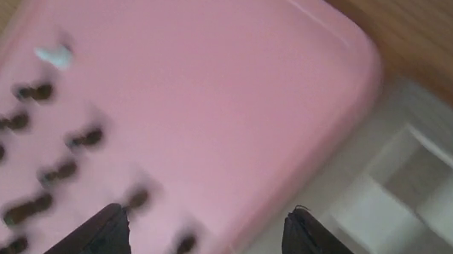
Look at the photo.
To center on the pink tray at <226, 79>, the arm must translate right.
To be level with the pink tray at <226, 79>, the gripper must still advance 0.132 meters.
